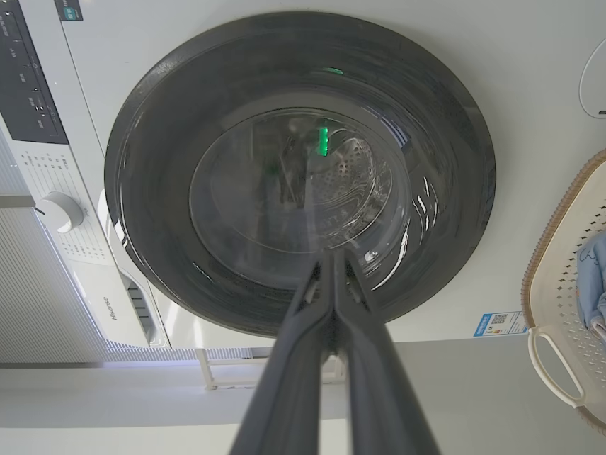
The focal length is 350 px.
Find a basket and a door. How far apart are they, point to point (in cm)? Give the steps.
Basket: at (578, 232), depth ~ 40.6 cm
Door: at (166, 160), depth ~ 37.2 cm
Offset across the image ~ 47.9 cm
Depth offset = 40.6 - 37.2 = 3.4 cm
Straight-line distance = sqrt(offset across the image**2 + depth offset**2) = sqrt(47.9**2 + 3.4**2) = 48.0 cm
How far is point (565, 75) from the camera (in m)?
0.357
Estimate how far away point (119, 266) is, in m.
0.495
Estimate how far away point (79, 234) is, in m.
0.464
